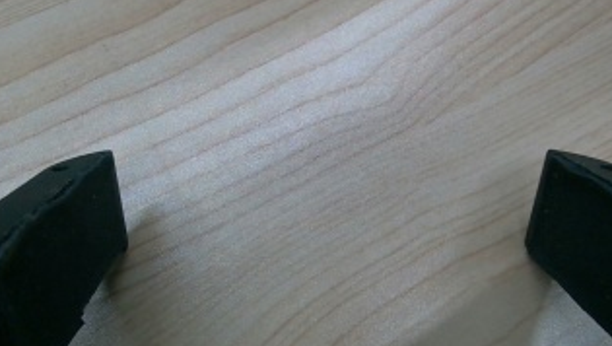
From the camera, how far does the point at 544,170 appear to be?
8.1cm

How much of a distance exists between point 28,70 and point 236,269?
0.079m

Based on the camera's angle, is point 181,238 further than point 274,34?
No

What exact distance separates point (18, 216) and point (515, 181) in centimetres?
10.3

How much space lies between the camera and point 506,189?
0.339 feet

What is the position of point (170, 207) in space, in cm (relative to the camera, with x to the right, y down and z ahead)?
(-3.2, 0.8, 9.9)

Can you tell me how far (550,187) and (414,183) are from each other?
30mm

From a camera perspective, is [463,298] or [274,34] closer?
[463,298]

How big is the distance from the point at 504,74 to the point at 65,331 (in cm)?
11.8

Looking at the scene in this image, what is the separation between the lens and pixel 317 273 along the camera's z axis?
9.4cm

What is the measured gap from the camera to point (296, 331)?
0.090 meters

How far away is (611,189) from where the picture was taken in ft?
0.225

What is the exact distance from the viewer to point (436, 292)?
0.094m

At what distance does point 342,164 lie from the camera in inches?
4.12

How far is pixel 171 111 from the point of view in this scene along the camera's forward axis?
0.109 m

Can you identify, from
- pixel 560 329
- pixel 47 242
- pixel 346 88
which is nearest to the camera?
pixel 47 242

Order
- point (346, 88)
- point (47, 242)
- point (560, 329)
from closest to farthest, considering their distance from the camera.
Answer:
point (47, 242)
point (560, 329)
point (346, 88)

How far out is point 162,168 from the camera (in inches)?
4.04

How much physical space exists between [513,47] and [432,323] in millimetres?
80

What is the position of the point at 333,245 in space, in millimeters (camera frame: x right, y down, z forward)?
(6, 17, 97)

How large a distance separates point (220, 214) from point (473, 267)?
0.059m

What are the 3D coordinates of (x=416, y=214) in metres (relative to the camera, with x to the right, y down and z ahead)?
(0.026, 0.010, 0.100)

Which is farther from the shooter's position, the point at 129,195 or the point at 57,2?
the point at 57,2
